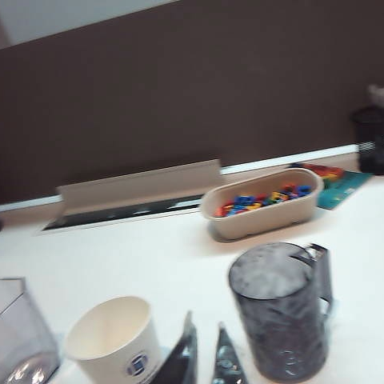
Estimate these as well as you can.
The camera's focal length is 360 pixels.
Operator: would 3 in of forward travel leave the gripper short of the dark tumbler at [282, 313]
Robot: yes
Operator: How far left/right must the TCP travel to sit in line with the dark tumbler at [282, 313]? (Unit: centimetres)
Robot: right by 3.9 cm
